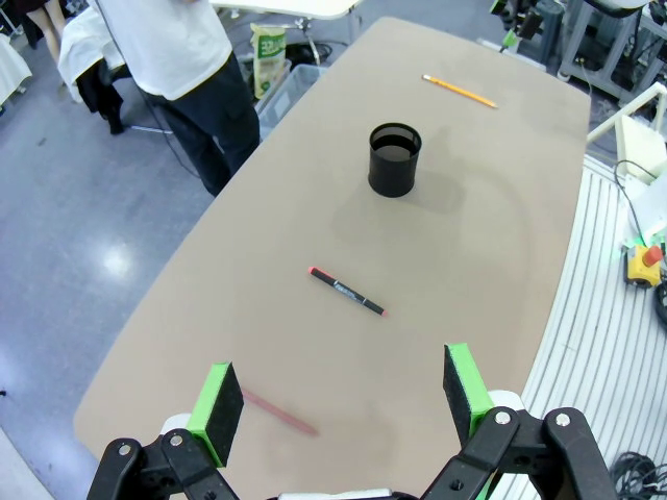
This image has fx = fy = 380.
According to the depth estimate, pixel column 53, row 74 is two hundred sixty centimetres from the camera.
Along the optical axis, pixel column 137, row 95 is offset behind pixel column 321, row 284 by one hundred sixty-three centimetres.
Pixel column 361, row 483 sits forty-six centimetres from the camera.
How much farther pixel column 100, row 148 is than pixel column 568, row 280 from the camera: one hundred thirty-five centimetres.
